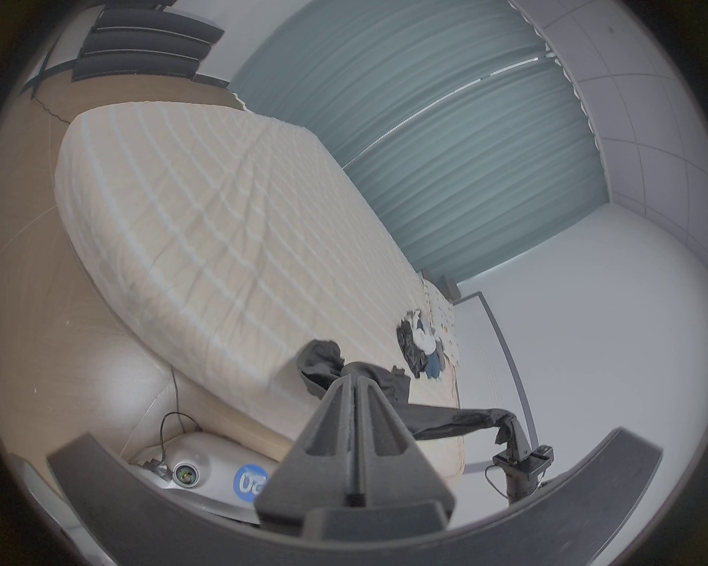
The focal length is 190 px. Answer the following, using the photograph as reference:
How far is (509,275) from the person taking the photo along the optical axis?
1566 mm

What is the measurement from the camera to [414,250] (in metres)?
1.934

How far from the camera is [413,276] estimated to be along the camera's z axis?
1.537 metres

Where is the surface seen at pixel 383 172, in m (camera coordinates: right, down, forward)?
(0.270, -0.998, 1.570)

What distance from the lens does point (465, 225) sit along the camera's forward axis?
1662 mm

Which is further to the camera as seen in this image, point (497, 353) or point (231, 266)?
point (497, 353)

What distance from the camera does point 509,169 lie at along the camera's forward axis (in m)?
1.261

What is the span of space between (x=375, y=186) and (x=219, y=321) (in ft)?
5.686

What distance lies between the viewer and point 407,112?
1.229 meters

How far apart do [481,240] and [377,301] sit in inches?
62.87

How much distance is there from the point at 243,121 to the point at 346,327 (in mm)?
871

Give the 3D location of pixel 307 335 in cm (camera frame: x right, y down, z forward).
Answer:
(-10.4, 12.0, 42.2)

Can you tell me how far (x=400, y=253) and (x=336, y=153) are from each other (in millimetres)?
1082

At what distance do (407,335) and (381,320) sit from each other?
6.05 inches

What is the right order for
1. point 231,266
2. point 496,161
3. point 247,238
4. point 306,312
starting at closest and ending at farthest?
point 231,266 < point 247,238 < point 306,312 < point 496,161

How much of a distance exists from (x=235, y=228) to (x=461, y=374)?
5.101ft

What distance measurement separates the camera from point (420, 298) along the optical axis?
1.382 m

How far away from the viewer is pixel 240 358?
28.4 cm

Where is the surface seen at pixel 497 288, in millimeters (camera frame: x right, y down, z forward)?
(1385, 57, 1570)

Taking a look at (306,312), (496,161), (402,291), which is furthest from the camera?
(496,161)

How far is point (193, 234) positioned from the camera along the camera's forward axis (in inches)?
11.29

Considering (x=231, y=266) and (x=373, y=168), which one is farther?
(x=373, y=168)

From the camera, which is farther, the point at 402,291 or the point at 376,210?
the point at 376,210
